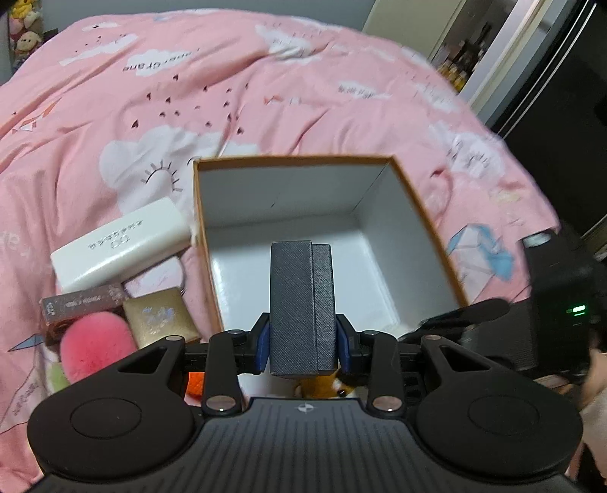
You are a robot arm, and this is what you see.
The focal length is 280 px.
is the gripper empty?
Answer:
no, it's holding a dark grey box.
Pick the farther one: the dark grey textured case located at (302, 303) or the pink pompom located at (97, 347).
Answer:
The pink pompom.
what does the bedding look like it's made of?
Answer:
it looks like soft printed fabric.
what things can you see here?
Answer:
an open box, a white case, a pink fluffy ball, a gold square item, a dark box in a gripper, pink bedding
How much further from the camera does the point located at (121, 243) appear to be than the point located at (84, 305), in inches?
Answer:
Roughly 2.5 inches.
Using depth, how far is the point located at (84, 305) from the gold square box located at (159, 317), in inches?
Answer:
Roughly 2.8 inches.
